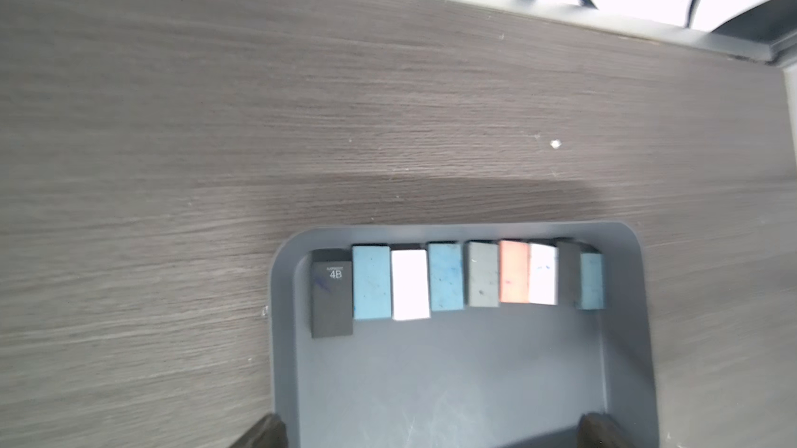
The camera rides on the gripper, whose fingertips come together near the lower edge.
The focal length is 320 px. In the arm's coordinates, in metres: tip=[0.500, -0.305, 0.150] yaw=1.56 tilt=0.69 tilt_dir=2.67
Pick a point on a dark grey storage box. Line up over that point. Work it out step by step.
Dark grey storage box: at (431, 412)
Spot straight below the gripper: (362, 361)
Gap right in the picture: about 0.049 m
Gap up in the picture: about -0.035 m
Picture right, in the arm's axes = (cos(yaw), sin(yaw)) = (cos(1.56), sin(1.56)) = (0.011, 1.000)
Picture up, in the arm's axes = (-sin(yaw), cos(yaw)) = (-1.000, 0.011)
Move = gap right * picture right + gap up * picture up = 0.049 * (0.011, 1.000) + (-0.035) * (-1.000, 0.011) = (0.036, 0.049) m
Goal = tip + move = (0.500, -0.305) + (0.036, 0.049) = (0.536, -0.256) m
Distance to move = sqrt(0.036^2 + 0.049^2) = 0.061 m
Lined up before moving (within 0.02 m)? 0.061 >= 0.02, so no
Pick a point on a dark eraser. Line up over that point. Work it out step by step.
Dark eraser: at (330, 274)
Spot straight below the gripper: (362, 361)
Gap right in the picture: about -0.024 m
Gap up in the picture: about 0.054 m
Picture right, in the arm's axes = (cos(yaw), sin(yaw)) = (cos(1.56), sin(1.56)) = (0.011, 1.000)
Picture up, in the arm's axes = (-sin(yaw), cos(yaw)) = (-1.000, 0.011)
Move = gap right * picture right + gap up * picture up = -0.024 * (0.011, 1.000) + 0.054 * (-1.000, 0.011) = (-0.054, -0.023) m
Goal = tip + move = (0.500, -0.305) + (-0.054, -0.023) = (0.446, -0.328) m
Distance to move = sqrt((-0.054)^2 + (-0.023)^2) = 0.059 m
Lined up before moving (within 0.02 m)? 0.059 >= 0.02, so no
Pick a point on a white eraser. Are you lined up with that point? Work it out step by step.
White eraser: at (409, 260)
Spot straight below the gripper: (362, 361)
Gap right in the picture: about 0.027 m
Gap up in the picture: about 0.063 m
Picture right, in the arm's axes = (cos(yaw), sin(yaw)) = (cos(1.56), sin(1.56)) = (0.011, 1.000)
Picture up, in the arm's axes = (-sin(yaw), cos(yaw)) = (-1.000, 0.011)
Move = gap right * picture right + gap up * picture up = 0.027 * (0.011, 1.000) + 0.063 * (-1.000, 0.011) = (-0.063, 0.028) m
Goal = tip + move = (0.500, -0.305) + (-0.063, 0.028) = (0.437, -0.277) m
Distance to move = sqrt((-0.063)^2 + 0.028^2) = 0.069 m
Lined up (within 0.02 m)? 0.069 >= 0.02, so no
